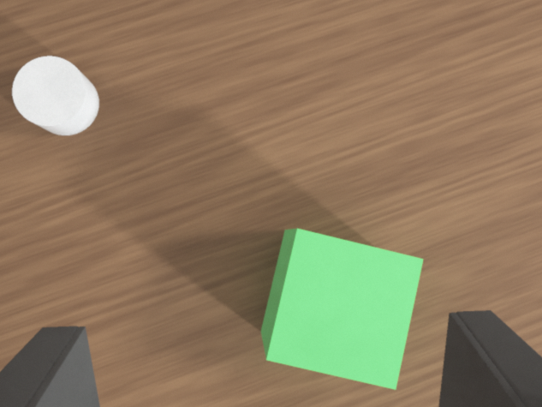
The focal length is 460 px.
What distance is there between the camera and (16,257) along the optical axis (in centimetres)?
22.2

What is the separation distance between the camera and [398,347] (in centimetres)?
17.9

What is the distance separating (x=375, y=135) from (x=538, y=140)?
0.087 m

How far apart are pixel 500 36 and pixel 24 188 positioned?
0.839 feet

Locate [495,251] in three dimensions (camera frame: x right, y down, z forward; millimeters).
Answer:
(115, 25, 237)

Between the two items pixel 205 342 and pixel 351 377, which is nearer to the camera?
pixel 351 377

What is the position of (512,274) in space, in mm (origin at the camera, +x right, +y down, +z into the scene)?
(124, 36, 237)

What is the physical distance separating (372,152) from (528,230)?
0.091 meters

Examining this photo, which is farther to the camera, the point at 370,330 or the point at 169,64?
the point at 169,64

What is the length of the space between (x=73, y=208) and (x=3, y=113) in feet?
0.190

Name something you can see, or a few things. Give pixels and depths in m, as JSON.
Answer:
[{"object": "cap", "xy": [55, 96], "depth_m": 0.208}, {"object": "cube", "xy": [340, 308], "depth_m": 0.178}]

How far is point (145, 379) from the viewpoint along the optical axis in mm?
222

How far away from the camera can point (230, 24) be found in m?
0.236

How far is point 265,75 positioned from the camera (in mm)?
235

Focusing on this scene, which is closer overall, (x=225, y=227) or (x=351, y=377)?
(x=351, y=377)

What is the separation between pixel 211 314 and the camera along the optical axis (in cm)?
22.6

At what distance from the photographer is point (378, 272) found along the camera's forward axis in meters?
0.180

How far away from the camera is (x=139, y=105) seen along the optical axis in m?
0.230
